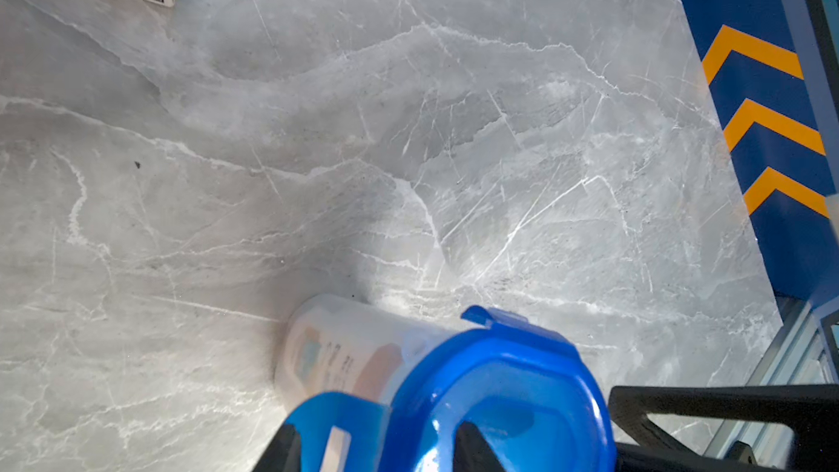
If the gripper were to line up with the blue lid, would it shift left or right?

right

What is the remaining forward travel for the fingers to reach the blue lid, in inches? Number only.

0.6

